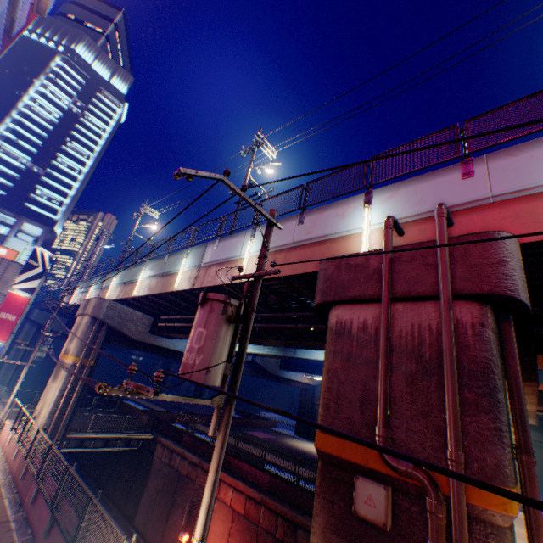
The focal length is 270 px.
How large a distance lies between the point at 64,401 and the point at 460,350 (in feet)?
71.4

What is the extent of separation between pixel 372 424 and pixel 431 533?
1.57 m

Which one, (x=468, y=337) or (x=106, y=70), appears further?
(x=106, y=70)

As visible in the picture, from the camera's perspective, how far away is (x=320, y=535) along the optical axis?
5.03 metres

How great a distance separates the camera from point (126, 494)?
22.8 meters

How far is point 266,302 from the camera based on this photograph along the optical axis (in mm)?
13328

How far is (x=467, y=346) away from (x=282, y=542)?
612 inches

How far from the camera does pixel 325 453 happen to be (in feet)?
18.1

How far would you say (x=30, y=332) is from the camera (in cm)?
3603

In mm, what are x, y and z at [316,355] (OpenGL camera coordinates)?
(2900, -5339, -17344)

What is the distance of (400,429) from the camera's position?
4.84 meters

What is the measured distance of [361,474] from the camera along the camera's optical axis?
15.9 feet

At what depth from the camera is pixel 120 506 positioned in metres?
22.8

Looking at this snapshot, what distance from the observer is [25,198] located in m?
47.7

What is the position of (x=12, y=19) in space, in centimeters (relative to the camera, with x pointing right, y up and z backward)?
(-1699, 1655, -1780)

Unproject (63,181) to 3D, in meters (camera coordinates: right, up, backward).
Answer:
(-40.01, 17.36, -52.16)

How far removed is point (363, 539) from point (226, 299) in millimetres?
4724

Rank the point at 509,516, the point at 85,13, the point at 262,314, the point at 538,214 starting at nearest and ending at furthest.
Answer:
1. the point at 509,516
2. the point at 538,214
3. the point at 262,314
4. the point at 85,13

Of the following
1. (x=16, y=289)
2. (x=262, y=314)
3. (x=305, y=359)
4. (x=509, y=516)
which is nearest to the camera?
(x=509, y=516)

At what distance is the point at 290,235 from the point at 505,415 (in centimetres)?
741

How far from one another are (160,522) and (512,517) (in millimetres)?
23914

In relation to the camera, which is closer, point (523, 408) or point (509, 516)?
point (509, 516)

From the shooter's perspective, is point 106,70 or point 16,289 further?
point 106,70
